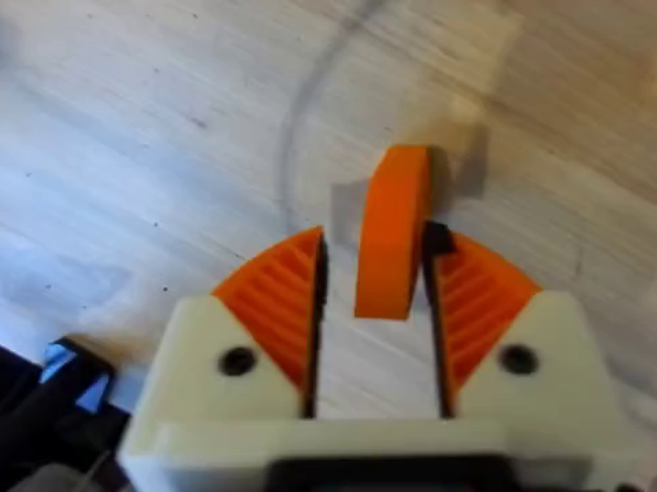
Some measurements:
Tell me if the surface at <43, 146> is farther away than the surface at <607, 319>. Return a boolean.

true

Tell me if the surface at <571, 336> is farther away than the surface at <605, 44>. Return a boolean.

false

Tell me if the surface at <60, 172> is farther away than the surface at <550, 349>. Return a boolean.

true

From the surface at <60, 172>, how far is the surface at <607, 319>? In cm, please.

32.2 cm

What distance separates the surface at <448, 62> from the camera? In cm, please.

23.1 cm

